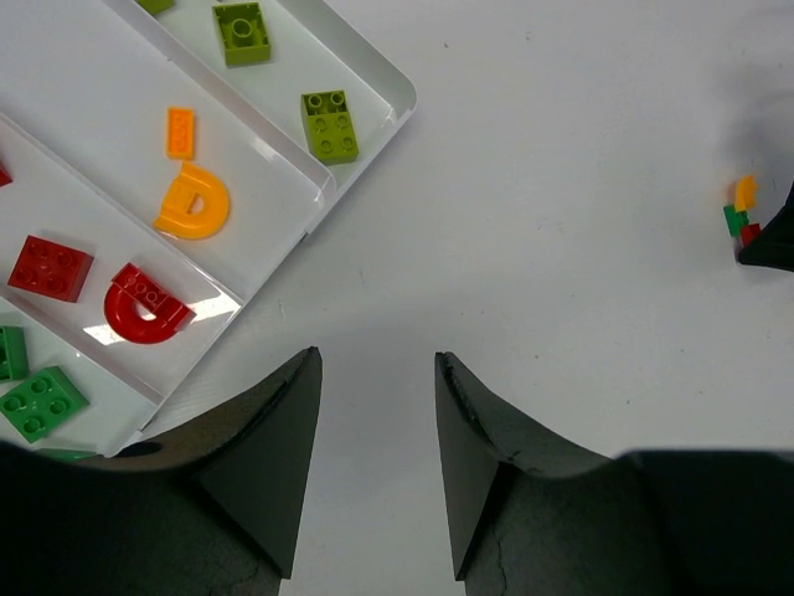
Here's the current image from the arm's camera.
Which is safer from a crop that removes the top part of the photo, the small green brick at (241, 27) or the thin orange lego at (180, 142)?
The thin orange lego.
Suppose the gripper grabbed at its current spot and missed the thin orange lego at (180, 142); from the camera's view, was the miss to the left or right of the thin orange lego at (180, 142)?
Right.
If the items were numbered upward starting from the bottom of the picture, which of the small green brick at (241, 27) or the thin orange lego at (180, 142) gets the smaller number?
The thin orange lego.
